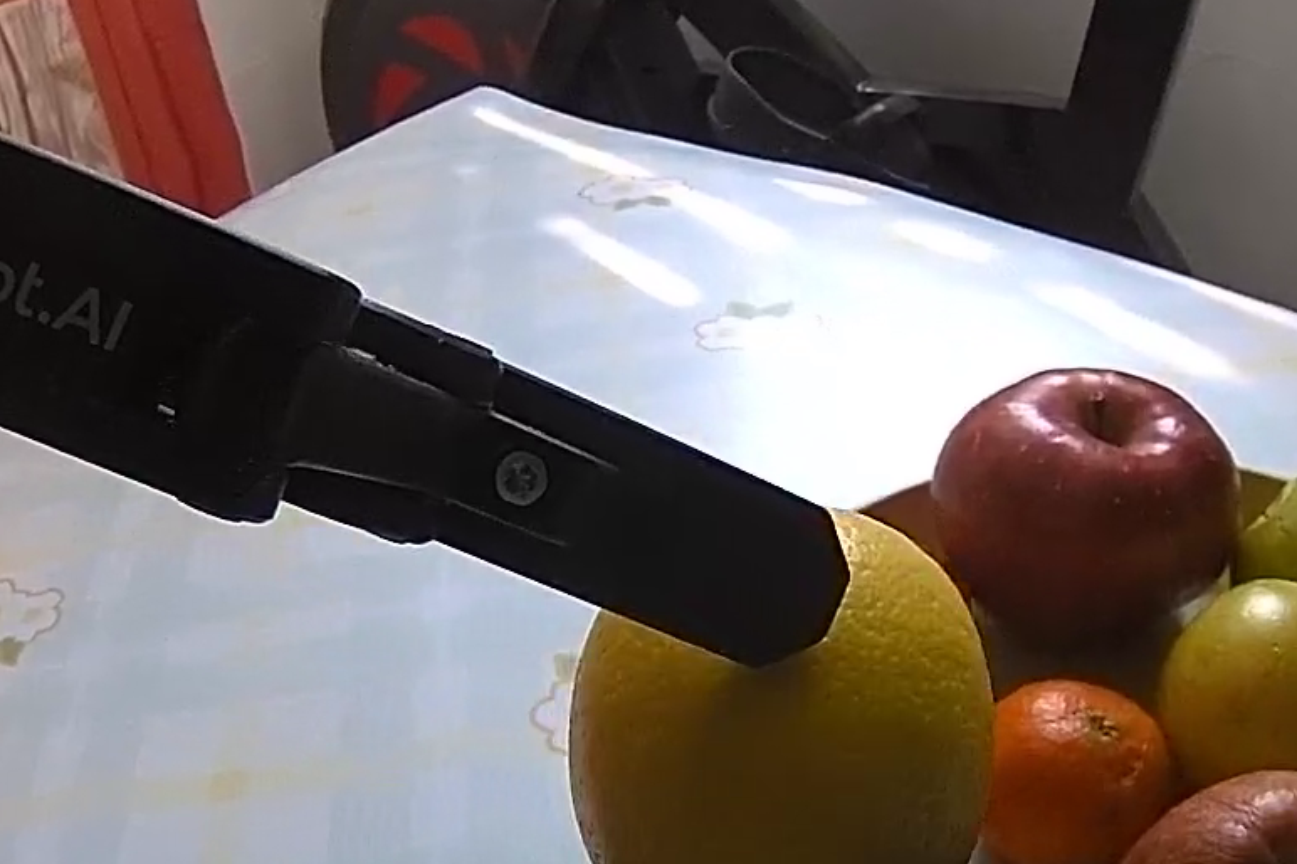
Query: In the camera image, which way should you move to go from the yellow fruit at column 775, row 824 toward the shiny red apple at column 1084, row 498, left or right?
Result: Right.
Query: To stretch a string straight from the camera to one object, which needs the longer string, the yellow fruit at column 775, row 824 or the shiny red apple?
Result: The shiny red apple.
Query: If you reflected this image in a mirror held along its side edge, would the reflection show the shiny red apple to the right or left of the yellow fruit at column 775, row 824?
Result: Left.
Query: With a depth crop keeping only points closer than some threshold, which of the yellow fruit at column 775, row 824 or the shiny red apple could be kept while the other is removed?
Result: The yellow fruit.
